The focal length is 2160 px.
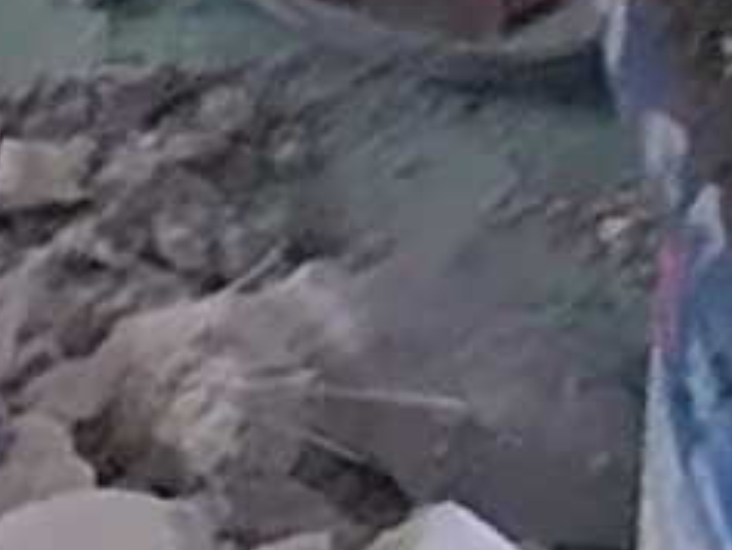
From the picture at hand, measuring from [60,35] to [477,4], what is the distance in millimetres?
145

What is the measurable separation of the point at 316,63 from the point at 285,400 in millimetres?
143

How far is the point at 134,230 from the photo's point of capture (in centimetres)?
64.9

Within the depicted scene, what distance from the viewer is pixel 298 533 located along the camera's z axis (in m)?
0.56

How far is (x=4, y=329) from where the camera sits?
570 mm

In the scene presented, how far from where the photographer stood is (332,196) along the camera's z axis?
2.223ft

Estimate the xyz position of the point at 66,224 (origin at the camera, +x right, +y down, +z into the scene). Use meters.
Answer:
(-0.091, -0.015, 0.652)

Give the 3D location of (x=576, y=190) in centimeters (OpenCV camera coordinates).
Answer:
(6.3, -2.6, 65.5)

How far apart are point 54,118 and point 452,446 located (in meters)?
0.18

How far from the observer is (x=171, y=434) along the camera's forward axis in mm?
565

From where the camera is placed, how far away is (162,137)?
2.218 ft

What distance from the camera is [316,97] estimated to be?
0.68 meters

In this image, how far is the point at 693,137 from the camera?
11.19 inches

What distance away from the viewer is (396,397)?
58.6 cm

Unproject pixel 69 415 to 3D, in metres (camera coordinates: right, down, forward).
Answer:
(-0.079, 0.037, 0.570)
